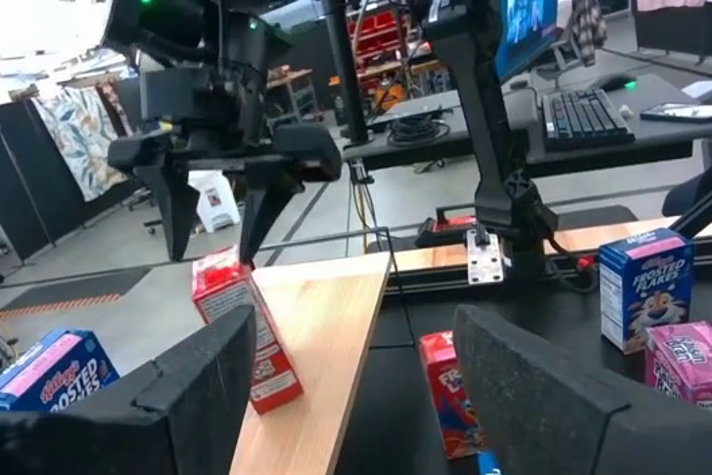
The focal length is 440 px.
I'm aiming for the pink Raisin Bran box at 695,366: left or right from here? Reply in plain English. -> Measured against the claw, the pink Raisin Bran box at 695,366 lies right.
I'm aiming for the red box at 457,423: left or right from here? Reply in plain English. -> Measured against the claw, the red box at 457,423 lies right.
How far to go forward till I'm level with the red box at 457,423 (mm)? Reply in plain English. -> Ignoring sideways offset, the red box at 457,423 is ahead of the fingertips along the approach axis by 234 millimeters.
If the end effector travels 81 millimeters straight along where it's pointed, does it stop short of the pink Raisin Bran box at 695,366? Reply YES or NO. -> YES
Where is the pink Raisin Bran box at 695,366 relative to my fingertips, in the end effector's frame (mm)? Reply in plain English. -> The TCP reaches the pink Raisin Bran box at 695,366 after a tool-frame translation of 255 millimeters to the right, 127 millimeters down and 161 millimeters forward.
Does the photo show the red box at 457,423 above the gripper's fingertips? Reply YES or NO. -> NO.
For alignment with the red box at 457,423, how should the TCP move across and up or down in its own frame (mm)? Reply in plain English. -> In the gripper frame, pointing the fingers straight at the red box at 457,423 calls for a shift of 123 millimeters to the right and 242 millimeters down.
